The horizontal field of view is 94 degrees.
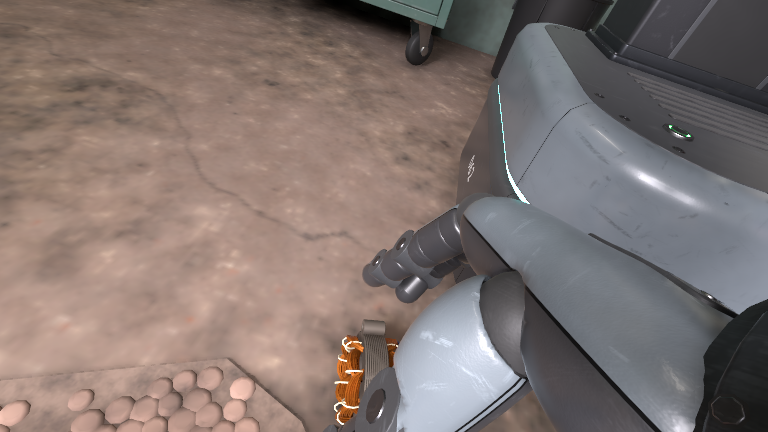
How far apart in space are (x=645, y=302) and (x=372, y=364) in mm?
229

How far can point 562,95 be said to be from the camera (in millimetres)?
278

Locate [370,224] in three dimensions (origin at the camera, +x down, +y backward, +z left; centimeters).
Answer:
(1.1, -47.8, 1.8)

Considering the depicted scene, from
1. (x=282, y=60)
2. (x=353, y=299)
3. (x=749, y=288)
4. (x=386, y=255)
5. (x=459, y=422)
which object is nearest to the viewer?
(x=459, y=422)

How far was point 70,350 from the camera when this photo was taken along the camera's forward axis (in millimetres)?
284

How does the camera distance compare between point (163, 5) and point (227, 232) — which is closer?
point (227, 232)

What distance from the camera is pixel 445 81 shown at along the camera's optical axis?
0.96 metres

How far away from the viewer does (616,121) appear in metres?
0.25

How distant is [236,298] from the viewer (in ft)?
1.15

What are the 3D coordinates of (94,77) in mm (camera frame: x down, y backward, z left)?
(-219, -565, 457)

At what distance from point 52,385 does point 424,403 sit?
317mm

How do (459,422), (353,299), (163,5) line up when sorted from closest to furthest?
(459,422)
(353,299)
(163,5)

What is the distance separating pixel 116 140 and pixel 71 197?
0.12 metres

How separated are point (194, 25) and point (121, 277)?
27.84 inches

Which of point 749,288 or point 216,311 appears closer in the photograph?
point 749,288

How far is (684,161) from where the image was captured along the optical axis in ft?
0.73

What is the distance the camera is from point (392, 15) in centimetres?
128.2

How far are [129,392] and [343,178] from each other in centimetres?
35.2

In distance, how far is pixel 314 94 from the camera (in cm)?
71.4

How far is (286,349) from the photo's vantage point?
328 millimetres

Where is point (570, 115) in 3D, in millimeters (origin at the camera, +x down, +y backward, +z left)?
(-73, -259, -135)

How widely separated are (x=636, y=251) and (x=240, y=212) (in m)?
0.40

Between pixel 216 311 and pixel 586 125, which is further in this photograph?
pixel 216 311
